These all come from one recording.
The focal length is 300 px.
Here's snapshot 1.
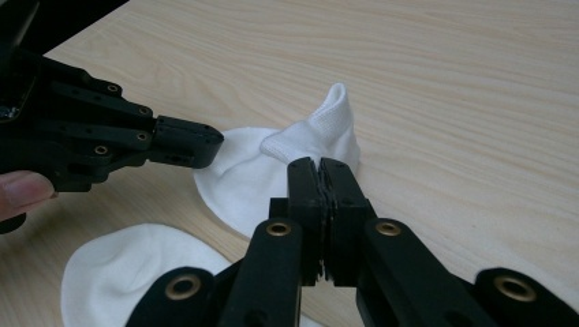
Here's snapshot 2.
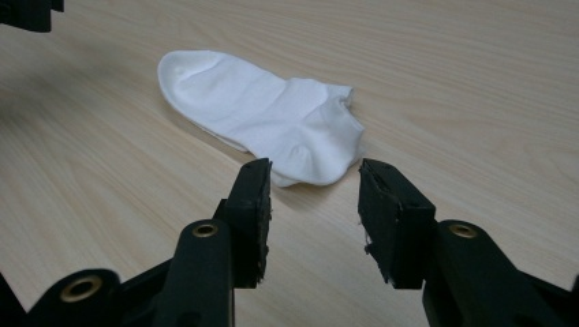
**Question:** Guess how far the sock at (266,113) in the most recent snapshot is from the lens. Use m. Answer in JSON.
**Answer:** {"estimate_m": 0.228}

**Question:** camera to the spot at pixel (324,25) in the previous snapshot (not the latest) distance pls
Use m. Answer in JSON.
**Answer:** {"estimate_m": 0.294}

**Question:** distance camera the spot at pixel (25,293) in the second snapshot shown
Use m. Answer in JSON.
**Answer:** {"estimate_m": 0.166}

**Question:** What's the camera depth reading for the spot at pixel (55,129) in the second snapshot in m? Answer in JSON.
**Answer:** {"estimate_m": 0.249}

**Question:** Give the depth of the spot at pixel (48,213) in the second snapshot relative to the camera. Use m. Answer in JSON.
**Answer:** {"estimate_m": 0.198}

